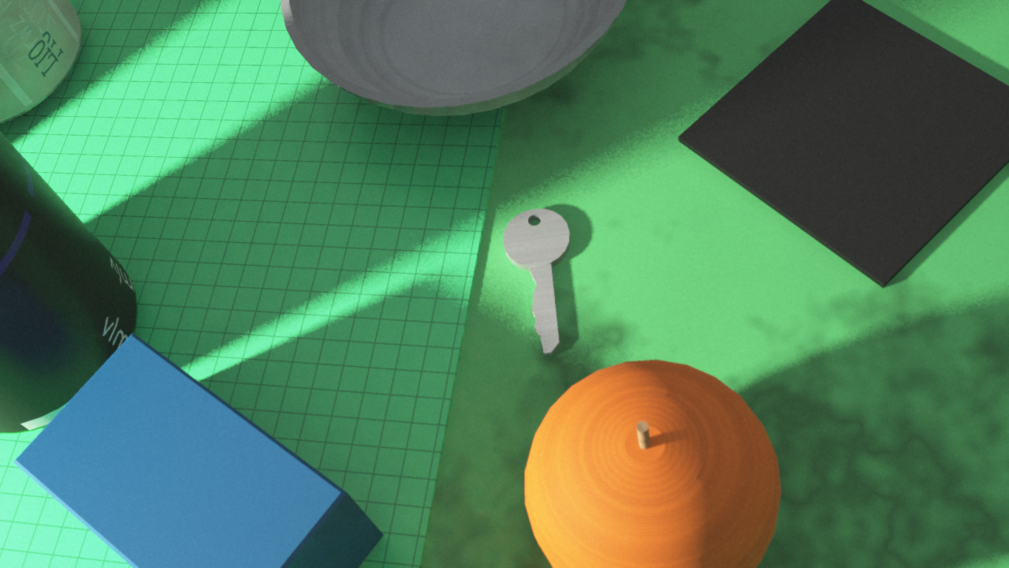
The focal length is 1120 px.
Operator: Does point <746, 515> lie farther from the camera than the key at <540, 260>?
Robot: no
Operator: Does the block at <188, 476> lie farther from the camera than point <117, 179>?
Robot: no
Operator: Does point <389, 13> lie farther from the camera than point <35, 495>?
Robot: yes
Operator: Does point <387, 157> lie farther from the camera than point <240, 461>?
Robot: yes
